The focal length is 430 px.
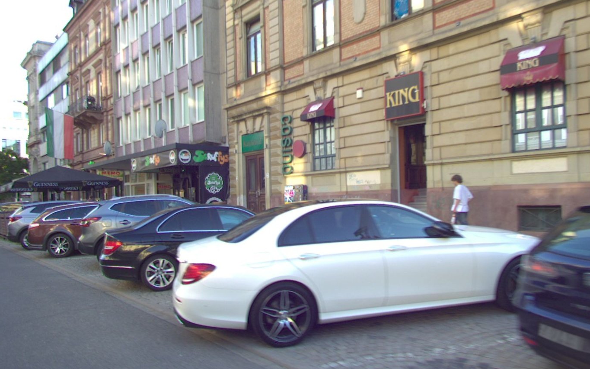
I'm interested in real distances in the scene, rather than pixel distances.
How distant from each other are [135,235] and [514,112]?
338 inches

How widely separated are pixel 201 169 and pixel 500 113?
11.6 m

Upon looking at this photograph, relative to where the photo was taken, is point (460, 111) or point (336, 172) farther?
point (336, 172)

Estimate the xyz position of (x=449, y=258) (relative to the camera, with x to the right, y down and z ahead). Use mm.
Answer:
(1715, 795, 4800)

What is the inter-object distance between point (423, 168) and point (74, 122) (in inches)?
1135

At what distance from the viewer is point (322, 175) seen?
14537 millimetres

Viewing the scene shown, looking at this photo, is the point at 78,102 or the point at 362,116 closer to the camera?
the point at 362,116

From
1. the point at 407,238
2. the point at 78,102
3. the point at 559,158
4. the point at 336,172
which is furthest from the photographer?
the point at 78,102

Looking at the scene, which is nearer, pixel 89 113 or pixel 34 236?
pixel 34 236

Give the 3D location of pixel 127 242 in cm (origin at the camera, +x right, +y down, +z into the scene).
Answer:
(-276, 93, 702)

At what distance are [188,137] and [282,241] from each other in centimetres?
1632

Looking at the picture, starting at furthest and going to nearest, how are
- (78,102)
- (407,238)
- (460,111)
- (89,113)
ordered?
(78,102), (89,113), (460,111), (407,238)

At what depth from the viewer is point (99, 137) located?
32.0m

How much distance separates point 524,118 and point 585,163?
1598mm

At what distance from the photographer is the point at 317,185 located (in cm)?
1469

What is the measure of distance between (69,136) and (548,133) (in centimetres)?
3145

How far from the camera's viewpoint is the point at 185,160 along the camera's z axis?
17.4 meters

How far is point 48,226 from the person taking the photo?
11934mm

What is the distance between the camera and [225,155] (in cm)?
1862

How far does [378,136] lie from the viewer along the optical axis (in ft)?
42.0

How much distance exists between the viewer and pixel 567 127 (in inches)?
366

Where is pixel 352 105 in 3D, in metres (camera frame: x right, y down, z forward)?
(1.79, -2.39, 13.53)

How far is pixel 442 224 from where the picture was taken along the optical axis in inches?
194
